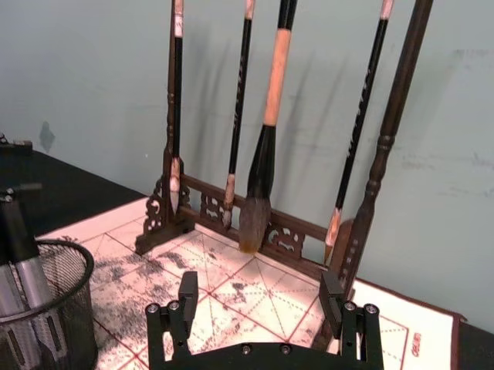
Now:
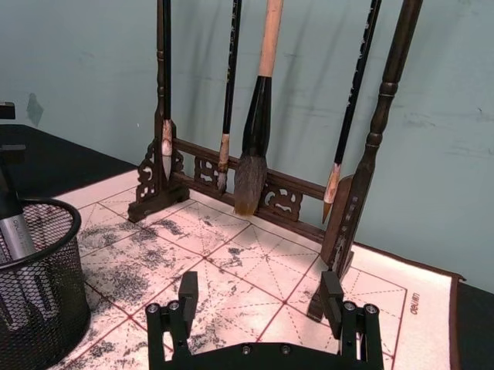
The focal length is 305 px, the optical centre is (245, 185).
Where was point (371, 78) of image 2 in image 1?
[371, 121]
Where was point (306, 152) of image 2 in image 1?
[309, 188]
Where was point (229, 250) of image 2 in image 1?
[233, 285]
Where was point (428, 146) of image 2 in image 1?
[427, 187]
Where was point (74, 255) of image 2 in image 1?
[86, 298]
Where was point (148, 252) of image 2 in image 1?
[154, 287]
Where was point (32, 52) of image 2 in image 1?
[47, 84]
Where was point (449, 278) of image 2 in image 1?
[451, 318]
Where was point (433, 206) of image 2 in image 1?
[433, 245]
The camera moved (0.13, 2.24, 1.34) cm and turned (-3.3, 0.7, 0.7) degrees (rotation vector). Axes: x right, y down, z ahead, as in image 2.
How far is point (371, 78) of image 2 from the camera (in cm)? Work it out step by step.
In image 1: (371, 121)
Lens distortion: small
With the camera's turn undone = (371, 121) rotated by (3.3, -0.7, -0.7) degrees = (367, 101)
Shift in y = 101 − 78 = 23 px
Pixels from centre = 101 − 185 = -84 px
Depth = (focal length × move down − pixels from centre × move ahead) / shift = (305 × 2.24 − (-84) × 1.34) / 23 = (683.2 − (-112.56)) / 23 = 795.76 / 23 = 34.6 cm
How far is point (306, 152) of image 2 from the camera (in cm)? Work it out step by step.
In image 1: (309, 188)
Lens distortion: small
With the camera's turn undone = (309, 188) rotated by (3.3, -0.7, -0.7) degrees = (305, 170)
Shift in y = 170 − 152 = 18 px
Pixels from centre = 170 − 185 = -15 px
Depth = (focal length × move down − pixels from centre × move ahead) / shift = (305 × 2.24 − (-15) × 1.34) / 18 = (683.2 − (-20.1)) / 18 = 703.3 / 18 = 39.1 cm
